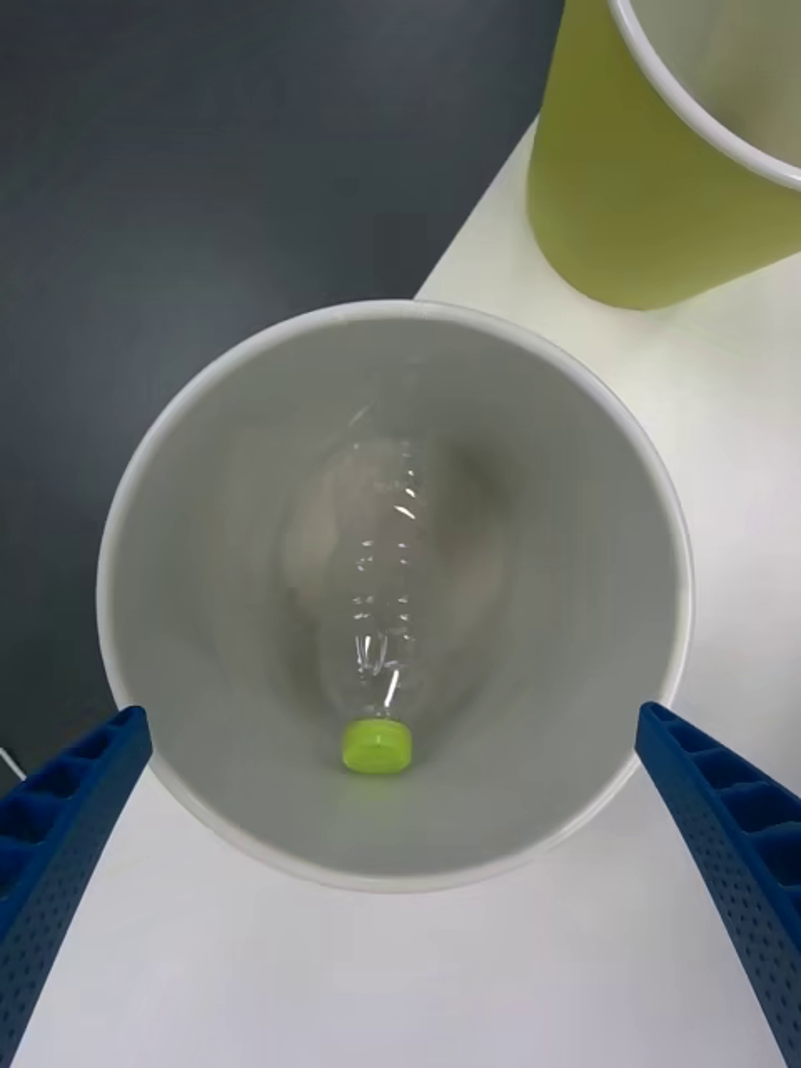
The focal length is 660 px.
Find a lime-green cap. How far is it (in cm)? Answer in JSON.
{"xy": [367, 746], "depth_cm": 28.8}
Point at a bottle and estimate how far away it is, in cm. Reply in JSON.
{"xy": [376, 628], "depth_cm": 44.5}
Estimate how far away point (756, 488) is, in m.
0.458
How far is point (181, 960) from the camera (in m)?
0.476
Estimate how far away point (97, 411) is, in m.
1.178
